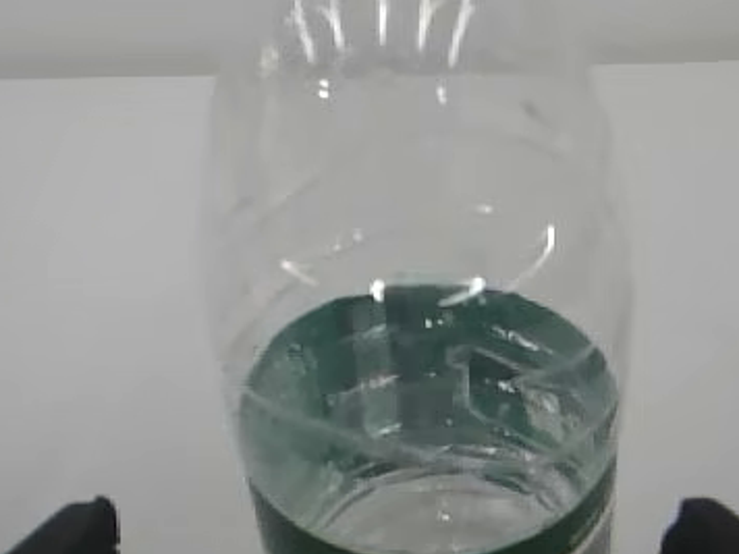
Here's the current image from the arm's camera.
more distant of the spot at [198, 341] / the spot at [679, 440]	The spot at [198, 341].
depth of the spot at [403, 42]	431 mm.
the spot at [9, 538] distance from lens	244 mm.
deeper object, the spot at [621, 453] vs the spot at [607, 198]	The spot at [607, 198].
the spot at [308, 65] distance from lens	440 mm.
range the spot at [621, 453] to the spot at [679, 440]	15 mm.
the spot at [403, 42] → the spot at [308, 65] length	42 mm.
